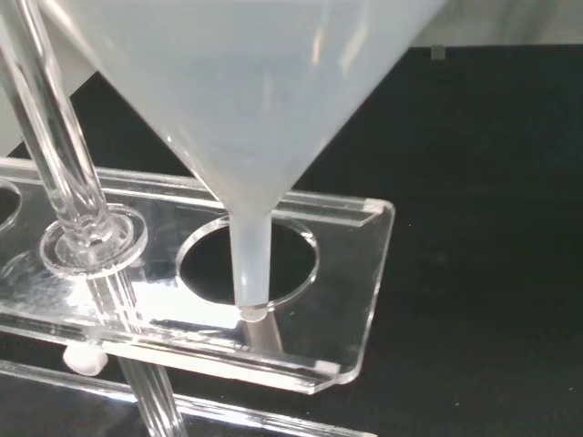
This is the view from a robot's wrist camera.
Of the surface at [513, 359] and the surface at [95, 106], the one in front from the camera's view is the surface at [513, 359].
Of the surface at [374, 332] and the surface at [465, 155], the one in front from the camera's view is the surface at [374, 332].
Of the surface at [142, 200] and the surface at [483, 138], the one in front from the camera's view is the surface at [142, 200].
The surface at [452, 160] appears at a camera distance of 53.4 cm.
